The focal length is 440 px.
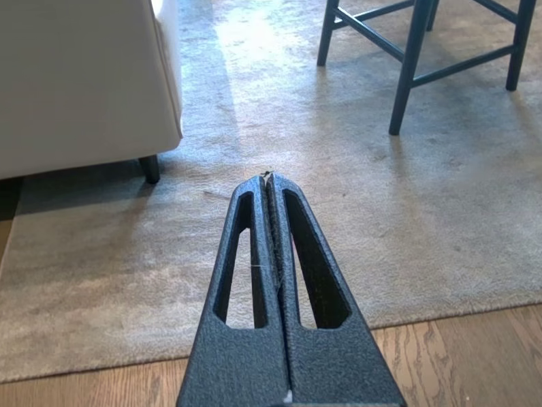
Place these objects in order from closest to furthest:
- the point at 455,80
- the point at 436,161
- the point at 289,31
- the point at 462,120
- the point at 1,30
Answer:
the point at 1,30
the point at 436,161
the point at 462,120
the point at 455,80
the point at 289,31

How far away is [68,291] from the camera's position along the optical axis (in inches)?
33.83

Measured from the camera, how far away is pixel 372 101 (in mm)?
1238

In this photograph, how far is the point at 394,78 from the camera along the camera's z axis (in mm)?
1301

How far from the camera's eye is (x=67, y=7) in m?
0.661

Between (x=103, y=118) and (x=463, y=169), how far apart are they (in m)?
0.807

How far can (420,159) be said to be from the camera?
1083 mm

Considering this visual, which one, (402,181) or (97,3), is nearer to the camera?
(97,3)

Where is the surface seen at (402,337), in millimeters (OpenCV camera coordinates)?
(231, 239, 796)

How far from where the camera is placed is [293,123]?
118.7cm

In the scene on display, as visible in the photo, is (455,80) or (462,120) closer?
(462,120)

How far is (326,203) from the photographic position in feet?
3.277

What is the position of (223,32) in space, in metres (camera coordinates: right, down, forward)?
(-0.167, -0.590, 1.510)

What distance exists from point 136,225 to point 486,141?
34.11 inches

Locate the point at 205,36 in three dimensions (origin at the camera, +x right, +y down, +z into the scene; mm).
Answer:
(-227, -572, 1494)

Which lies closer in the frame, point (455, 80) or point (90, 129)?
point (90, 129)

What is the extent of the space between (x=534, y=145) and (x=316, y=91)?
0.559 meters

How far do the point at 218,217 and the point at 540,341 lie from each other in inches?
25.36

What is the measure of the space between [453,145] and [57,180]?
98.9cm

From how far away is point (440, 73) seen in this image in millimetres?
1089

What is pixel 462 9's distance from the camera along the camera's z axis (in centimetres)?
154.3

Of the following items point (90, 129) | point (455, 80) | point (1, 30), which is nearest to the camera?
point (1, 30)

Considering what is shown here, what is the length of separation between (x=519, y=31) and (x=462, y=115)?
0.756 ft
